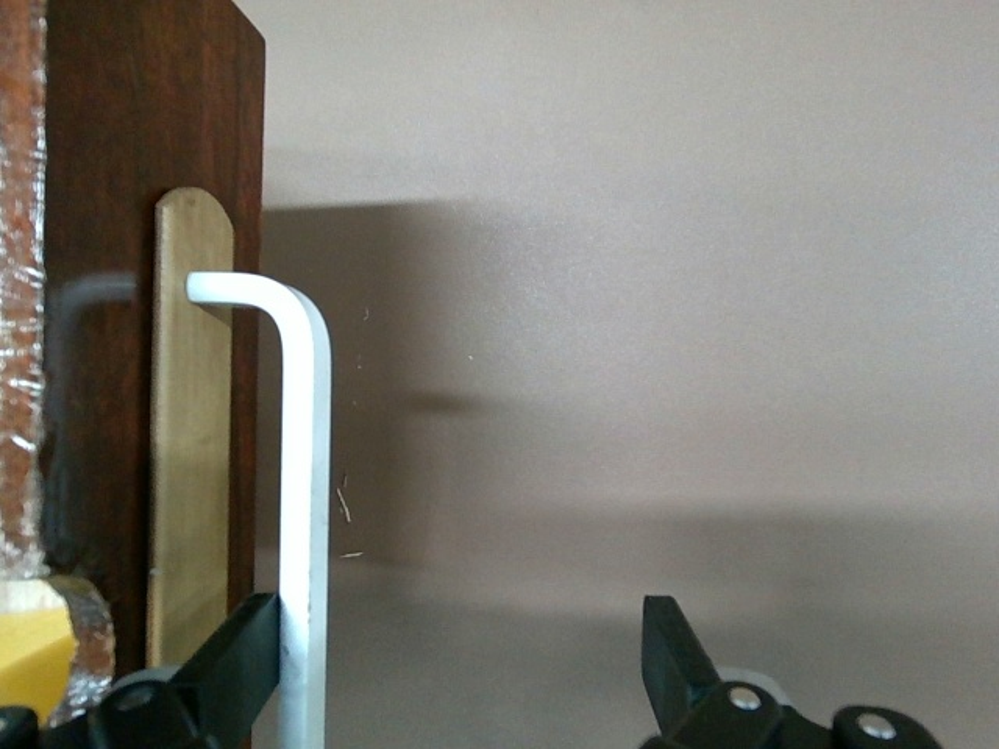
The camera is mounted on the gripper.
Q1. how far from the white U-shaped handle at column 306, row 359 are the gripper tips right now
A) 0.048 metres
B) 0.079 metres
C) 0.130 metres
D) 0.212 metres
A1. B

